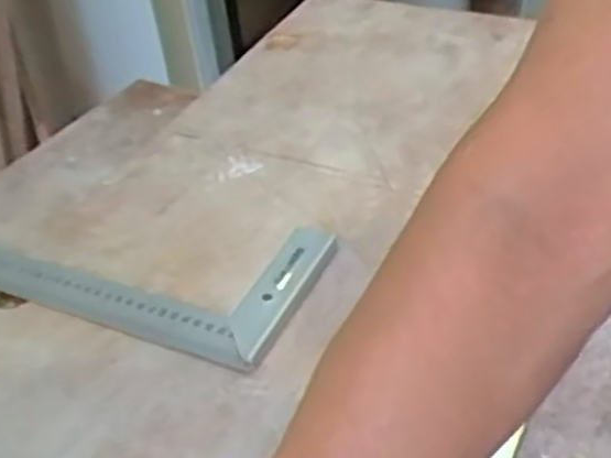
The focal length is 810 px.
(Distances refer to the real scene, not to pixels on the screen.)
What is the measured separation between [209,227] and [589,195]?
44.5 cm

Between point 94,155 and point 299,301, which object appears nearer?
point 299,301

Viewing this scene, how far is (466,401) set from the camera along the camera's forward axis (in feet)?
0.948

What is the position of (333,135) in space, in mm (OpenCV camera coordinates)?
(25, -86, 745)

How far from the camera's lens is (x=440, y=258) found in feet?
0.921

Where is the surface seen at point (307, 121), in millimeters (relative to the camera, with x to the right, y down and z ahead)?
(2, -102, 766)

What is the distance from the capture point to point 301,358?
0.553 metres

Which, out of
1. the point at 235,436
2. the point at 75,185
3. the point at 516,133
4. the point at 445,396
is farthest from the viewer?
the point at 75,185

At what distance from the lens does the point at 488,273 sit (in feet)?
0.892

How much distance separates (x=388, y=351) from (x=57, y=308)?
379 millimetres

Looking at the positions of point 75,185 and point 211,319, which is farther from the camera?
point 75,185

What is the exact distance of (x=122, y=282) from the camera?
0.631m

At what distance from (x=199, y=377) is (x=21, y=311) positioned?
0.530 feet

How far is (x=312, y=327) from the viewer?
1.879ft

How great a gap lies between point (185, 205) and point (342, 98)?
0.206 m

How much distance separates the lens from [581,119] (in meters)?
0.237

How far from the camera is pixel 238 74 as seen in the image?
85.4 cm

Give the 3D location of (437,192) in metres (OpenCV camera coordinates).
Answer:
(0.047, -0.013, 0.289)

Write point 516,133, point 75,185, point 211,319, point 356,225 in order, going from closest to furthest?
point 516,133
point 211,319
point 356,225
point 75,185

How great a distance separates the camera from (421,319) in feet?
0.935

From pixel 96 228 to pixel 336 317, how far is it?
8.88 inches

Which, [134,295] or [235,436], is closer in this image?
[235,436]

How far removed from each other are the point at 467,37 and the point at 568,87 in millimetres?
656
